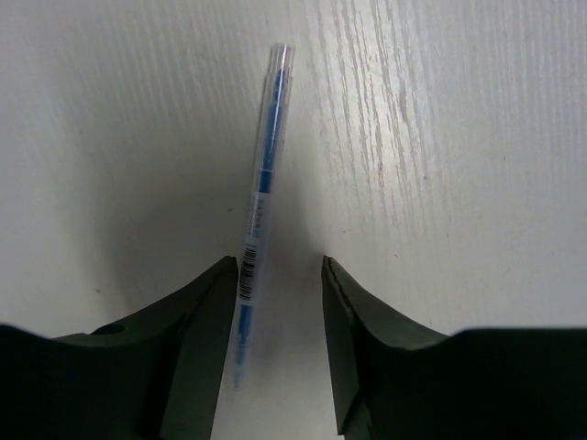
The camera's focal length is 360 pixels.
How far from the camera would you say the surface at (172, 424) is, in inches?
3.0

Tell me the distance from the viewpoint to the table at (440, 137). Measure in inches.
5.6

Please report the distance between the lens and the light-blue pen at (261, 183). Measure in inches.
5.6

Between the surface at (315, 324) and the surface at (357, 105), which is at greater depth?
surface at (315, 324)

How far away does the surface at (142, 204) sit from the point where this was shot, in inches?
5.7

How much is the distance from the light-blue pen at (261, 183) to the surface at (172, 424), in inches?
3.6

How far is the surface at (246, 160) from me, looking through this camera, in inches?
5.6

